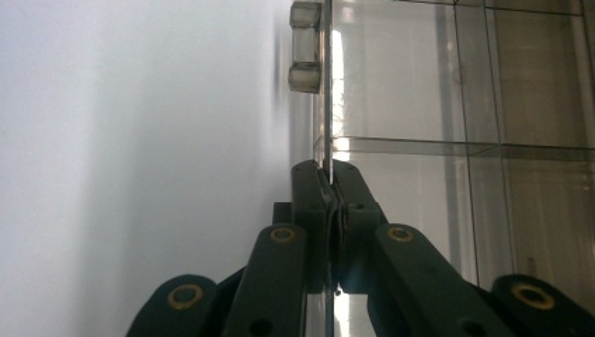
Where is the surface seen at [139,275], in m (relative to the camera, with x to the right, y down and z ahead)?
(-0.061, 0.042, 0.118)

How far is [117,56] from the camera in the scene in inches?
5.14

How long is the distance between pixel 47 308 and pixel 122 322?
0.028m

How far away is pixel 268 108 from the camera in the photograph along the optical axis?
0.132 m

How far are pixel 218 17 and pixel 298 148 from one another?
7.0cm

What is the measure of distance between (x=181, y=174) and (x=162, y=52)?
5.5 cm

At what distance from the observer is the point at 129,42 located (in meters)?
0.132

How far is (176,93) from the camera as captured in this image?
13.0 centimetres

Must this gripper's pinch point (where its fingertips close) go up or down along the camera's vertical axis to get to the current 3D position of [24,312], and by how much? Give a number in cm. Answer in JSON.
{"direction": "down", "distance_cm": 4.7}

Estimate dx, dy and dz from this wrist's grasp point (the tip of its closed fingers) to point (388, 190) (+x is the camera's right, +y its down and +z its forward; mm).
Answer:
(28, 2, 10)

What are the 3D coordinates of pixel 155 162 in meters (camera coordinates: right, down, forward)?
(-0.058, -0.002, 0.125)

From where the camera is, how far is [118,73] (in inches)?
5.10

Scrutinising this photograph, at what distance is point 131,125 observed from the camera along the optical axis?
0.126 meters

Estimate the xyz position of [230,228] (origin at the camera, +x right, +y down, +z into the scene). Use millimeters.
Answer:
(-27, 24, 123)

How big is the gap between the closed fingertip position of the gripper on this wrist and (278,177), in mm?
23

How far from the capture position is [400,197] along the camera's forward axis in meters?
0.123

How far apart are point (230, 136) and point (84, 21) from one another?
0.269 feet

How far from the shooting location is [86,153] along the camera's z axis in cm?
12.4

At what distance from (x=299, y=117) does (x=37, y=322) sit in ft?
0.415

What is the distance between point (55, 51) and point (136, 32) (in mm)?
34

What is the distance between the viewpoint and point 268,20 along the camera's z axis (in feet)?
0.451

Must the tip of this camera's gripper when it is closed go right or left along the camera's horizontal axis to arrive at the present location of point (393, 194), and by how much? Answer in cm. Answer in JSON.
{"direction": "right", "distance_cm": 3.0}
